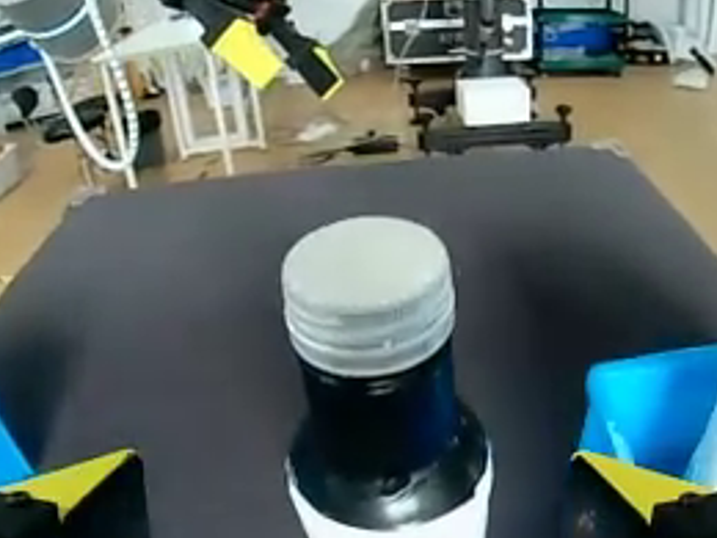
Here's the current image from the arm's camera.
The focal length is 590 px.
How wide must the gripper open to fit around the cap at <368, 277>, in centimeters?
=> 3.9 cm
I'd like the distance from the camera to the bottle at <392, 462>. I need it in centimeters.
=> 14.5 cm
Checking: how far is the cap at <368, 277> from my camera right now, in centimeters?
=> 13.1 cm
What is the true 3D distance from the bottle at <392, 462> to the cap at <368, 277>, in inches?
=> 2.0 in
